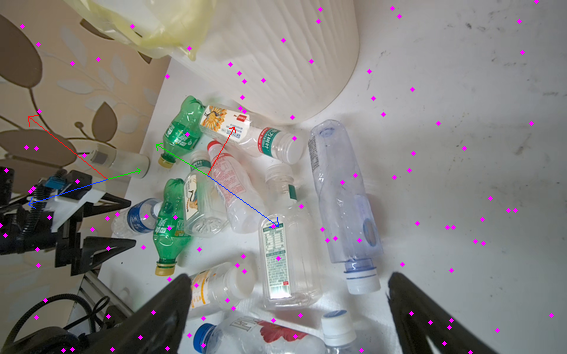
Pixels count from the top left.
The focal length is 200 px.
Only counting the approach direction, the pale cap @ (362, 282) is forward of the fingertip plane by 0.065 m.
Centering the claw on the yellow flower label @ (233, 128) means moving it 0.087 m to the left and 0.004 m up.
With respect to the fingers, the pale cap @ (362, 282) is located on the right.
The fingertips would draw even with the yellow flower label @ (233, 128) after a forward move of 0.249 m.
